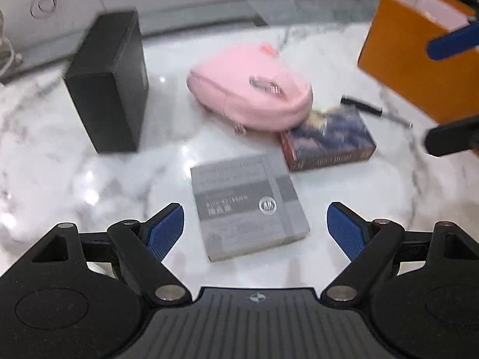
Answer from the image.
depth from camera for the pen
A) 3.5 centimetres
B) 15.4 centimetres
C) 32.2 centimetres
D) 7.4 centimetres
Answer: C
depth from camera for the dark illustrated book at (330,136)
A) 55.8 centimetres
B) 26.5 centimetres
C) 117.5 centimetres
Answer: B
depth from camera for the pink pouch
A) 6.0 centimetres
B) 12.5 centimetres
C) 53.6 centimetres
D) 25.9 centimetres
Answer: D
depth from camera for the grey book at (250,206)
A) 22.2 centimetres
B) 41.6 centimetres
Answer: A
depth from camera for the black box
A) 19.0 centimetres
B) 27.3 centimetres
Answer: A
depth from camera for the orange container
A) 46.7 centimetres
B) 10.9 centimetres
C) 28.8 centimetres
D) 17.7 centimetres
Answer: C
